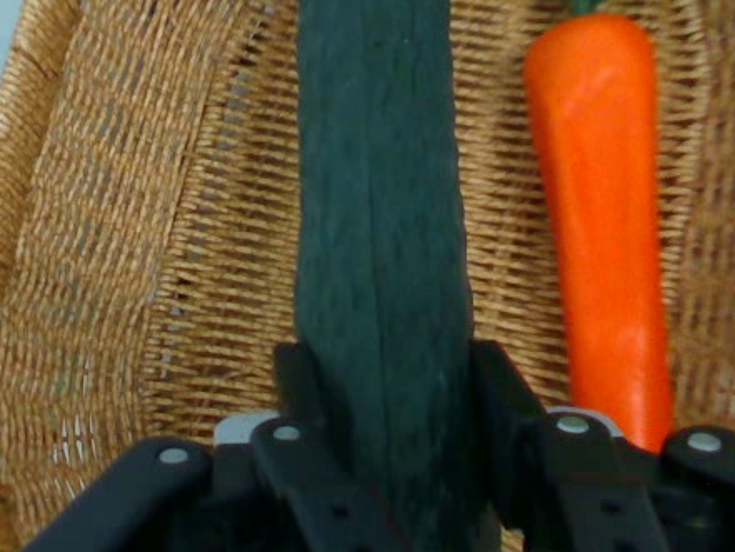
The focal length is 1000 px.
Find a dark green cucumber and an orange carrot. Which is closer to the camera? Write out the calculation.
Dark green cucumber: at (384, 294), depth ≈ 17.8 cm
Orange carrot: at (590, 67), depth ≈ 31.3 cm
Compare the depths: 17.8 < 31.3
Closer to the camera: dark green cucumber
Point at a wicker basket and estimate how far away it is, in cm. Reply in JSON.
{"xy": [117, 289], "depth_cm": 37.2}
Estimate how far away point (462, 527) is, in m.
0.17
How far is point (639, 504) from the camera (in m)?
0.12
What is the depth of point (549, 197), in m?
0.32
